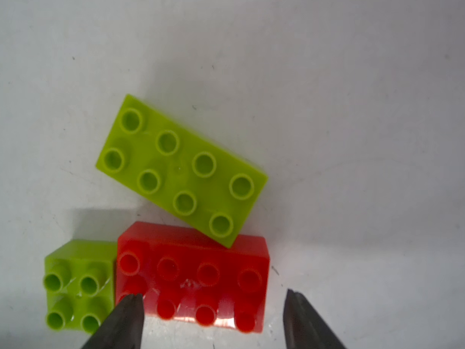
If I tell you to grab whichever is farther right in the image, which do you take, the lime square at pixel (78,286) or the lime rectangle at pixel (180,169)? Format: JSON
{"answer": "the lime rectangle"}

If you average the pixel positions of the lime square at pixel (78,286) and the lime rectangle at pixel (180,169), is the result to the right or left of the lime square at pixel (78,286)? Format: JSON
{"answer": "right"}

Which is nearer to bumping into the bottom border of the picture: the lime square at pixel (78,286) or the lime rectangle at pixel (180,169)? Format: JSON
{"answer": "the lime square"}

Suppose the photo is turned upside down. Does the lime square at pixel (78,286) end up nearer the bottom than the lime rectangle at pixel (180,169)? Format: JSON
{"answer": "no"}

